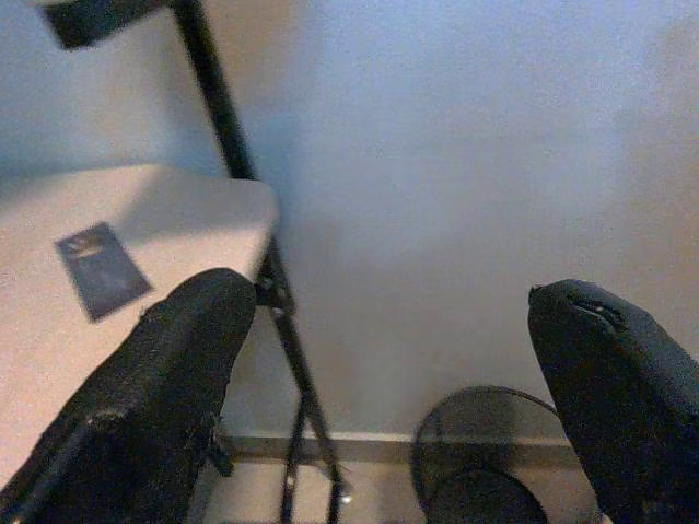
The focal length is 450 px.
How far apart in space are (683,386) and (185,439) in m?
0.072

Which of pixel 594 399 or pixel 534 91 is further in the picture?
pixel 534 91

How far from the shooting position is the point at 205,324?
7.8 centimetres

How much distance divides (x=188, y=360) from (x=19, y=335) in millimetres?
294

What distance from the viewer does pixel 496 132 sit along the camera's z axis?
0.432 meters

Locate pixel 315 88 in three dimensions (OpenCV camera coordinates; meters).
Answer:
(-0.031, -0.161, 0.414)

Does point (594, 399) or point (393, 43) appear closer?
point (594, 399)

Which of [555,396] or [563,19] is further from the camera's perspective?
[563,19]

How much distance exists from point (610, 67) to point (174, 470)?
453 mm

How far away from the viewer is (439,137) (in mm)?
440

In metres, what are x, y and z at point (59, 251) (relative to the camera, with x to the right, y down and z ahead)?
(-0.232, -0.009, 0.359)

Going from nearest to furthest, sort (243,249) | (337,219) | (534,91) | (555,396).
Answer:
1. (555,396)
2. (243,249)
3. (534,91)
4. (337,219)

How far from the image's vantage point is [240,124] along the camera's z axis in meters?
0.435

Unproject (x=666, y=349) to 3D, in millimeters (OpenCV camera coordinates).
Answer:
(48, 13, 68)

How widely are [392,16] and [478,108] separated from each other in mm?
115

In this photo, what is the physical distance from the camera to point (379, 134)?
0.442 m

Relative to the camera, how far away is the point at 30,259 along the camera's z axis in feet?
1.165

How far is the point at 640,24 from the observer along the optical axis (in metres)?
0.362

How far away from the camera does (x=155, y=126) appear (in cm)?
43.8

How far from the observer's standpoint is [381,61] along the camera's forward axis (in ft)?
1.301

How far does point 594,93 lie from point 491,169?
11.0cm

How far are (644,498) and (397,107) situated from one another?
15.82 inches

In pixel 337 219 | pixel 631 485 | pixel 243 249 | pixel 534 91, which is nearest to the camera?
pixel 631 485
